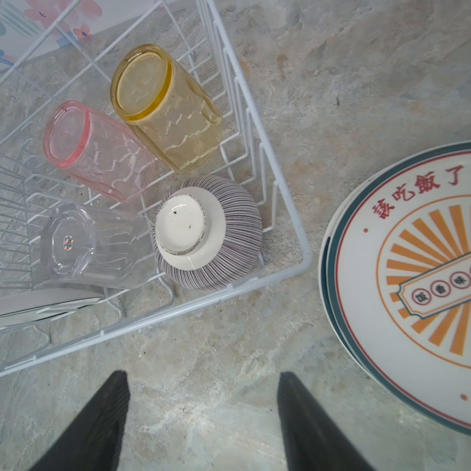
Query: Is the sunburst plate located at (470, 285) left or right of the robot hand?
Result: Right, that's it.
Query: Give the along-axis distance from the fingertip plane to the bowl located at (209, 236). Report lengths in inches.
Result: 5.1 inches forward.
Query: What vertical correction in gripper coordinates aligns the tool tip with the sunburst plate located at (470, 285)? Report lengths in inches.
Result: The gripper should go 0.8 inches down.
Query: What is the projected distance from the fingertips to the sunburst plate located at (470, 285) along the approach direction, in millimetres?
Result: 80 millimetres.
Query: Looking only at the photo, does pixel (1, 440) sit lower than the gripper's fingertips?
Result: Yes.
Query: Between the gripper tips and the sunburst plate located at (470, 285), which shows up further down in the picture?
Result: The gripper tips are further down in the picture.
